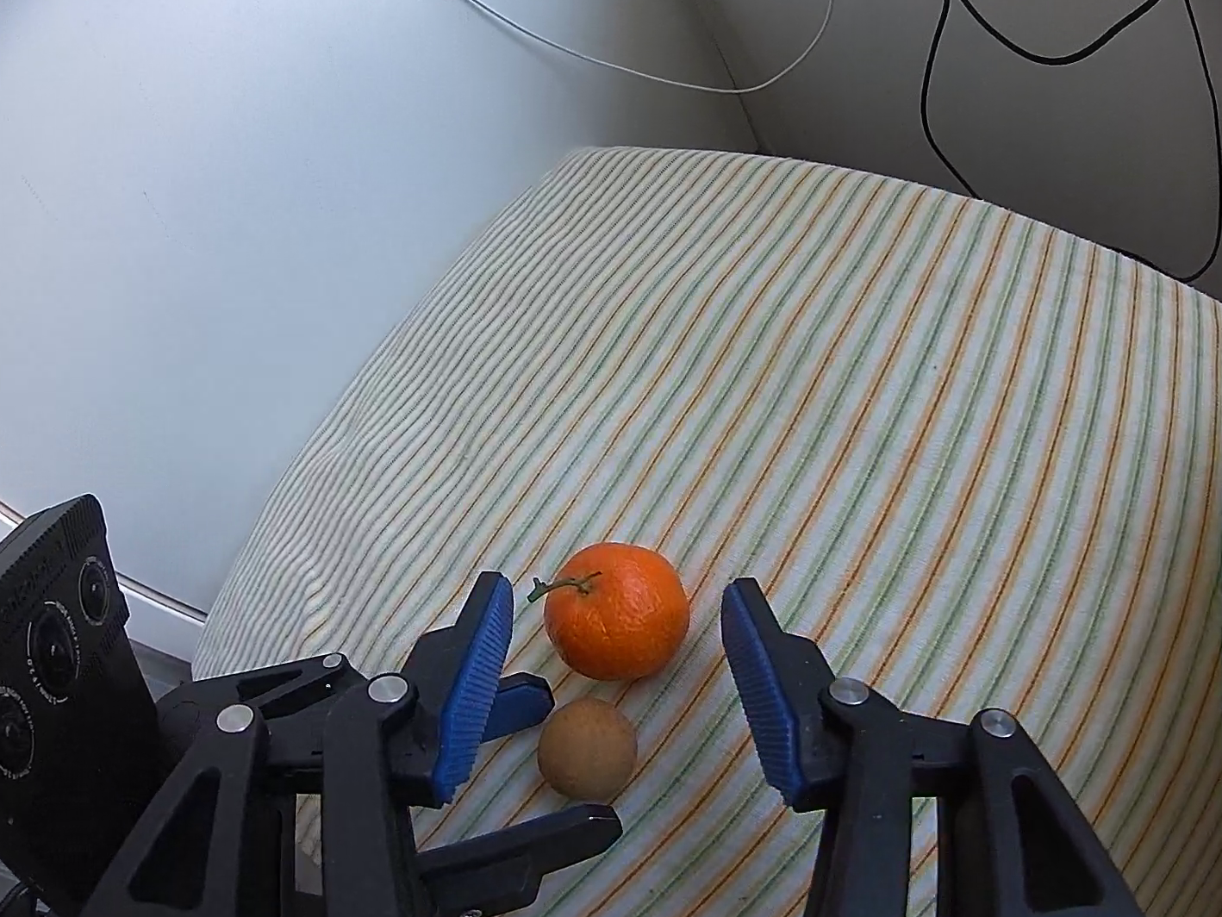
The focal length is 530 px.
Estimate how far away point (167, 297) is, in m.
0.198
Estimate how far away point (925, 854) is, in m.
0.076
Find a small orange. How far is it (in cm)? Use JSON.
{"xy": [614, 603], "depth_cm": 11.5}
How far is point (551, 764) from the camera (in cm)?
11.0
